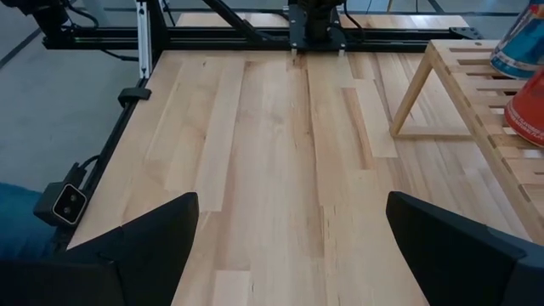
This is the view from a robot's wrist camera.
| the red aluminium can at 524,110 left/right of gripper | right |
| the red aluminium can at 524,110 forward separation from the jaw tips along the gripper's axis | 138 mm |
